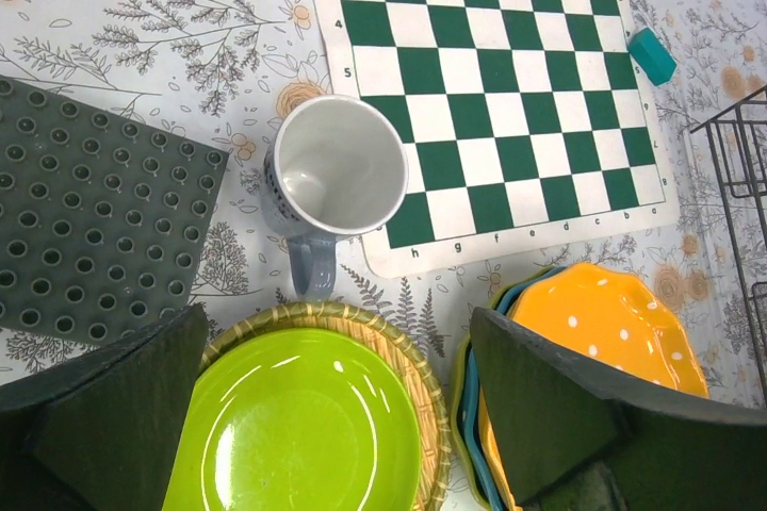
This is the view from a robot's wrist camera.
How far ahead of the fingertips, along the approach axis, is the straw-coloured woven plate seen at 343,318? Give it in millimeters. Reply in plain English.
The approach-axis offset between the TCP and the straw-coloured woven plate seen at 343,318 is 69 millimeters.
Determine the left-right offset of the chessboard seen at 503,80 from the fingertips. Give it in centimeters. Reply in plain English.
Lining my fingers up with the chessboard seen at 503,80 takes a sideways move of 13.5 centimeters right.
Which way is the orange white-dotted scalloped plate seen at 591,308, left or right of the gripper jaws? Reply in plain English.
Relative to my fingers, the orange white-dotted scalloped plate seen at 591,308 is on my right.
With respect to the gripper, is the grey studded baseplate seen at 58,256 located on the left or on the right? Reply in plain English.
Relative to the gripper, the grey studded baseplate seen at 58,256 is on the left.
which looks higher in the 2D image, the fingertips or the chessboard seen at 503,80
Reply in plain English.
In the 2D image, the chessboard seen at 503,80 appears higher than the fingertips.
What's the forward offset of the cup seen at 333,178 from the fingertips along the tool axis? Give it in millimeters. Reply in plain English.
The axial distance from the jaws to the cup seen at 333,178 is 145 millimeters.
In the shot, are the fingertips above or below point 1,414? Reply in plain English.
In the shot, the fingertips are above point 1,414.
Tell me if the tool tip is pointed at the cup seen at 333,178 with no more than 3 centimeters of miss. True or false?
false
